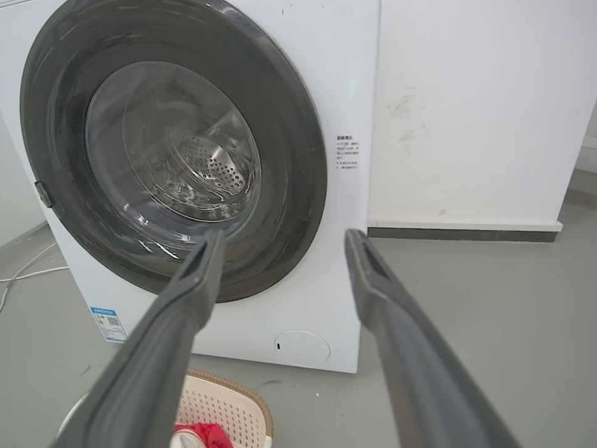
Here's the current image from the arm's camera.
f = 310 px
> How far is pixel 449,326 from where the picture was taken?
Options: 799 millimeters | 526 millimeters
799 millimeters
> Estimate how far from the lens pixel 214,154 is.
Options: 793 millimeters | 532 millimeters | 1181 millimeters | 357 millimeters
532 millimeters
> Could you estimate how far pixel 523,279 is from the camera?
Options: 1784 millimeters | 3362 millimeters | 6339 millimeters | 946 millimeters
946 millimeters
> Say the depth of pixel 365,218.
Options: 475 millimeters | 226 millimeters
475 millimeters
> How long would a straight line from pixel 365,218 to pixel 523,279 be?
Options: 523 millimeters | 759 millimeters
759 millimeters
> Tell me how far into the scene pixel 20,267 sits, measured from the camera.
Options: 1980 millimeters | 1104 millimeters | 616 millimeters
1104 millimeters
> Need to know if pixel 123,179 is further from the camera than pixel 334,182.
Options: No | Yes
Yes
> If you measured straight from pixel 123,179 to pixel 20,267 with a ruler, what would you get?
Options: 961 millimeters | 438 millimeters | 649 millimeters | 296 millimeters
961 millimeters
